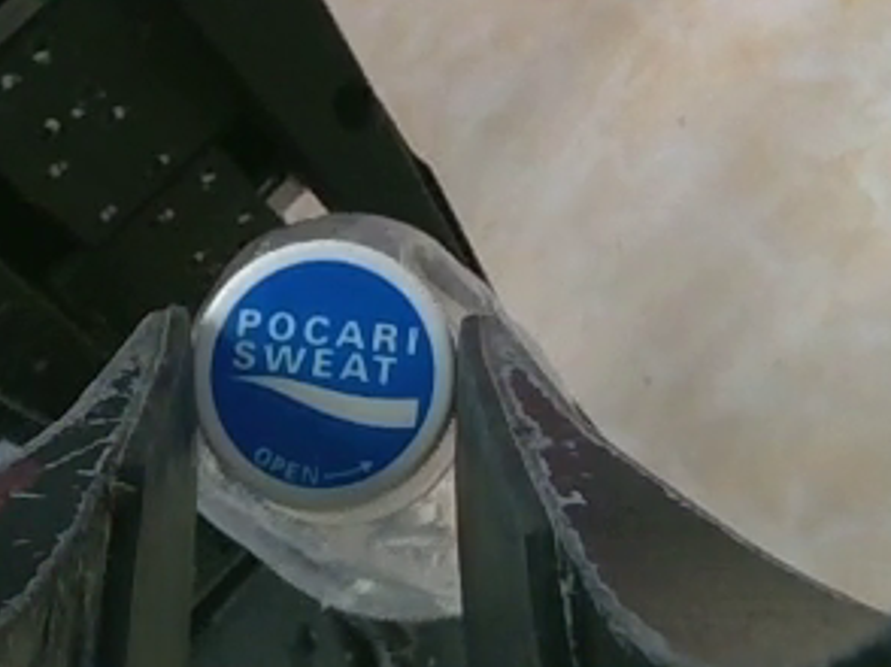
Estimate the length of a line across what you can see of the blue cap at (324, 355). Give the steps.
Real size ≈ 2.8 cm
Edges: (324, 241), (324, 507)
Size in pixels = 507 - 241 = 266 px
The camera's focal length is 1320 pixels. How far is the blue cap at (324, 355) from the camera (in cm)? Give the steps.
Distance from the camera = focal length * real size / size in pixels = 1320 * 2.8 / 266 = 13.9 cm
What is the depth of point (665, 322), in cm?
36.6
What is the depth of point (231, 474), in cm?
13.6
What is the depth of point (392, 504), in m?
0.138
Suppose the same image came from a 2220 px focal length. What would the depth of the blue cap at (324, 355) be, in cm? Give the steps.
Distance from the camera = focal length * real size / size in pixels = 2220 * 2.8 / 266 = 23.4 cm
